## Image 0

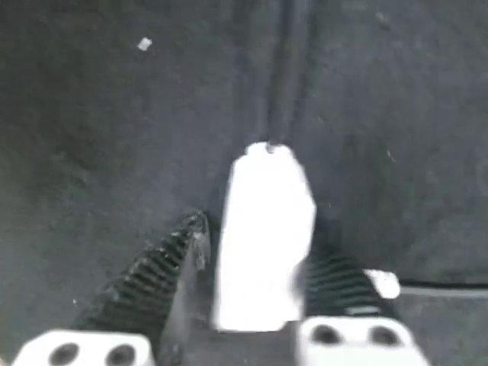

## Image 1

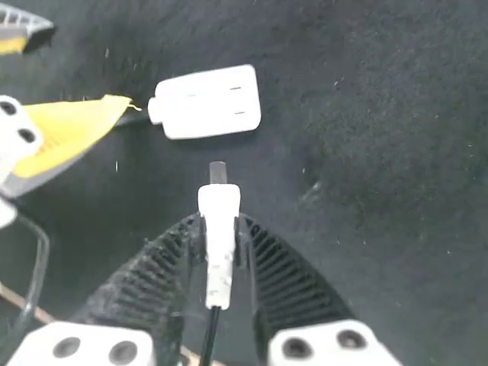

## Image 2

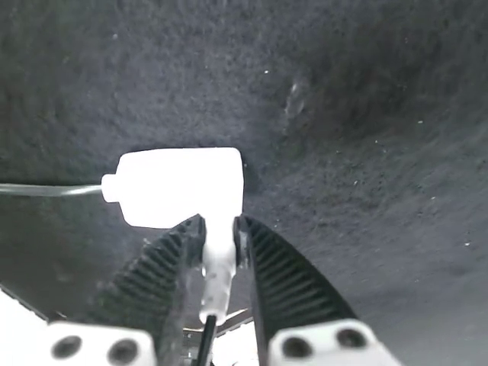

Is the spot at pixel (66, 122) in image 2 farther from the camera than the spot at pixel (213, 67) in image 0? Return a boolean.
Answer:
true
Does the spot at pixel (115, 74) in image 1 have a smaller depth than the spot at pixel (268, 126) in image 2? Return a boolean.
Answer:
false
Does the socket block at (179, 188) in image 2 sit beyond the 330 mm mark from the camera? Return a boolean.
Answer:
false
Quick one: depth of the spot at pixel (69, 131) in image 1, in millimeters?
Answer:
135
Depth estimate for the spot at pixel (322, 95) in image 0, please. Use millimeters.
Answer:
94
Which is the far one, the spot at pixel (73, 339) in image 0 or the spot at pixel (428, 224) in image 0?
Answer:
spot at pixel (428, 224) in image 0
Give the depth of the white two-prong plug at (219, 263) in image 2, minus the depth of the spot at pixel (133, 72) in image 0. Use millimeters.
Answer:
29
